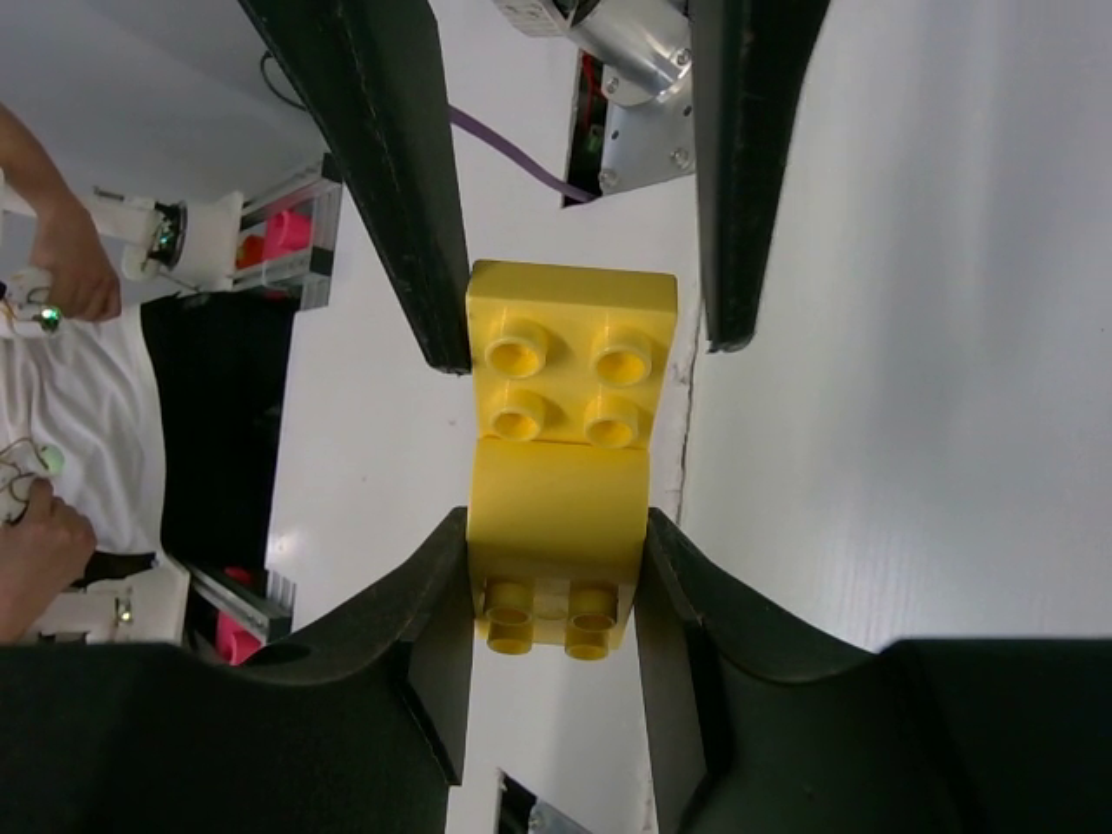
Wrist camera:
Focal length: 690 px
* **width of the lego at (567, 443) in scene:** 3.1 centimetres
